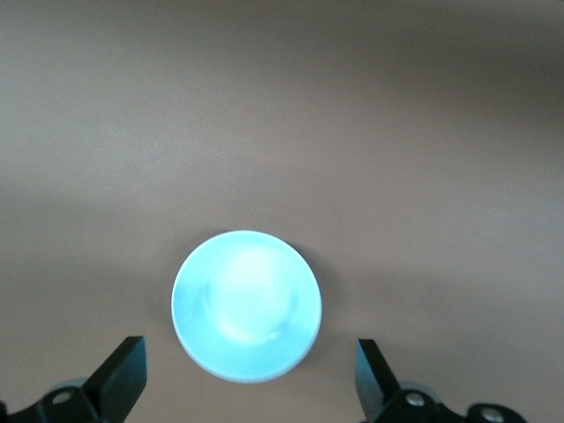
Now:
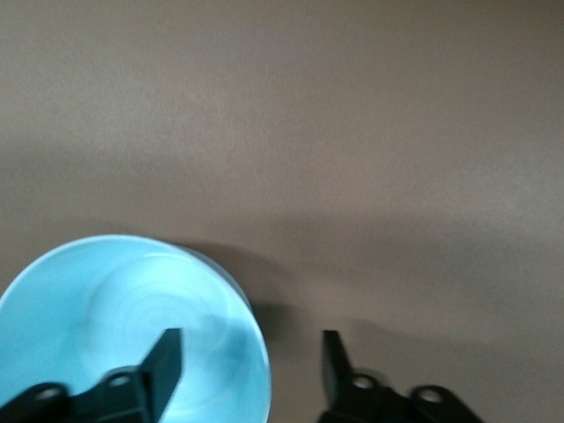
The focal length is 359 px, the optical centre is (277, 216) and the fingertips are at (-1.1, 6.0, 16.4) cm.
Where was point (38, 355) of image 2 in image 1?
[185, 303]
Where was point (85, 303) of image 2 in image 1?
[207, 275]
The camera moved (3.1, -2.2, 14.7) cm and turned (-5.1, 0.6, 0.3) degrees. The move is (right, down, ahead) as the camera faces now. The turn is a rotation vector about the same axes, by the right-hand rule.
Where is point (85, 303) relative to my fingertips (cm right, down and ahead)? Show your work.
Match in image 1: (207, 275)
Lens distortion: small
With the camera's turn undone = (207, 275) rotated by (5.1, -0.6, -0.3) degrees = (204, 243)
Shift in x = 204 - 85 = 119 px
Pixels from centre = 204 - 277 = -73 px
Depth = (focal length * move right - pixels from centre * move ahead) / shift = (359 * 3.1 - (-73) * 14.7) / 119 = (1112.9 - (-1073.1)) / 119 = 2186 / 119 = 18.4 cm
Right of the camera = (x - centre x) * depth / focal length = (85 - 277) * 18.4 / 359 = -9.8 cm
Down from the camera = (y - centre y) * depth / focal length = (303 - 216) * 18.4 / 359 = 4.5 cm
From the fingertips = (right, down, depth) - fingertips = (-9.8, 4.5, 18.4) - (-1.1, 6.0, 16.4) = (-8.7, -1.5, 2.0) cm
Between the fingers? no
